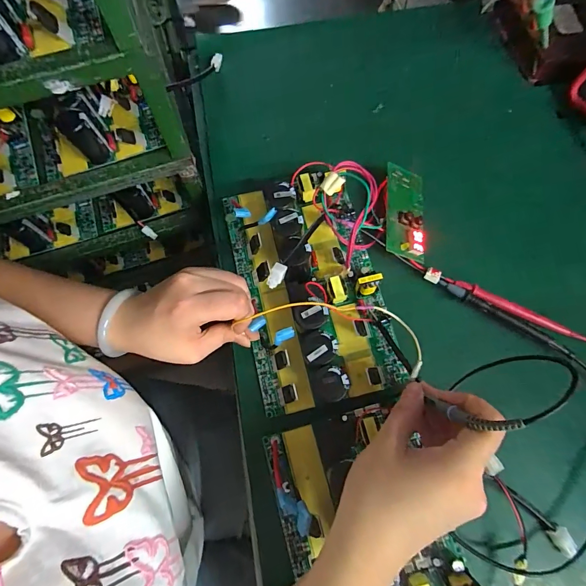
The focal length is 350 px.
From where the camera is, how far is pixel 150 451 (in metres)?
0.268

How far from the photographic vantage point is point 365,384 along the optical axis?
335mm

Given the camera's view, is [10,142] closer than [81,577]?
No

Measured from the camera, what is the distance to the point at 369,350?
1.130 ft

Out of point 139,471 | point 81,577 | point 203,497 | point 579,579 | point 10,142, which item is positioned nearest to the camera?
point 81,577

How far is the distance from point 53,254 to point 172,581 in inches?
17.42

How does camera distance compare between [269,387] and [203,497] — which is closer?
[269,387]

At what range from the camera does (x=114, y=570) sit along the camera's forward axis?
21.1cm

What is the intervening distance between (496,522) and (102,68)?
499mm

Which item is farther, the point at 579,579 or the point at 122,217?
the point at 122,217

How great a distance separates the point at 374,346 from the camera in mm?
345

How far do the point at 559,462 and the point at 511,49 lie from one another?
1.591 feet

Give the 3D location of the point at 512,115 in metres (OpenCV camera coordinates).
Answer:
(0.270, -0.218, 0.431)

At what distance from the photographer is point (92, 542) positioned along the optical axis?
211 mm

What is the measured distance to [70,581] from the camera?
189 millimetres

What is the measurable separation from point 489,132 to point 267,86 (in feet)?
0.940

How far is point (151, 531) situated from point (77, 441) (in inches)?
3.08

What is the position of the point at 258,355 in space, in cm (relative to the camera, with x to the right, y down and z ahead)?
(-3.4, 6.2, 34.8)

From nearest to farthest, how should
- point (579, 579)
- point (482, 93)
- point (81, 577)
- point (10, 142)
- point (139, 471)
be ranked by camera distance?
point (81, 577) → point (139, 471) → point (579, 579) → point (10, 142) → point (482, 93)

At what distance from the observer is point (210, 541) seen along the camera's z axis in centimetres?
48.6

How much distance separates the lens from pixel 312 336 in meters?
0.300

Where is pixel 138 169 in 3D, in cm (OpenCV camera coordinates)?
(-16.9, -13.5, 38.3)

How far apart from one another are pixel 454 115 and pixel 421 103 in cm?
4.3
